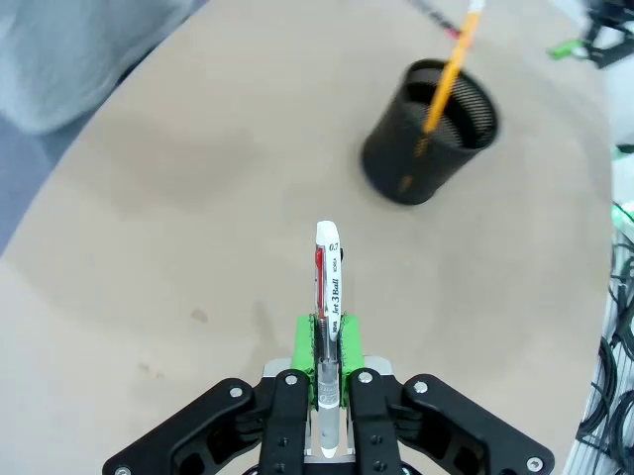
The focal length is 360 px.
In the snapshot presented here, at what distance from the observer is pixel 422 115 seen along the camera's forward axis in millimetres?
268

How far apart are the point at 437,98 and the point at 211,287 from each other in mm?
216

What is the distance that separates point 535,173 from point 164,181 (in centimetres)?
38.0

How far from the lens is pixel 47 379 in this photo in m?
0.213

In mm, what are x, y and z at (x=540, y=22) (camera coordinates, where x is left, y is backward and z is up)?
(-398, -461, 391)

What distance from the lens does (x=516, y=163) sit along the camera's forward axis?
0.346 m

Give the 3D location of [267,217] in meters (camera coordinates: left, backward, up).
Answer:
(0.038, -0.281, 0.020)

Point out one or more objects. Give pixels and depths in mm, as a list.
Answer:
- pen holder (434,137): 220 mm
- yellow pencil (451,74): 223 mm
- white pen (327,287): 131 mm

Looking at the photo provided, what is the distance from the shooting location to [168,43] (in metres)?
0.306

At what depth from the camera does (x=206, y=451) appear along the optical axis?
0.280 feet

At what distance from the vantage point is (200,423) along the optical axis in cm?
8.5

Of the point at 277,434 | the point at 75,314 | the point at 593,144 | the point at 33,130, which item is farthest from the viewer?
the point at 593,144

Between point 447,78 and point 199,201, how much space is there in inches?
8.24

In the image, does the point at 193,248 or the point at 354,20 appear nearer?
the point at 193,248

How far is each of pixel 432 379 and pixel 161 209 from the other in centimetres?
24.0

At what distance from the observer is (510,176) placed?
1.113 ft

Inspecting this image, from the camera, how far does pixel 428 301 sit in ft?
0.940

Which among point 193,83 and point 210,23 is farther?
point 210,23
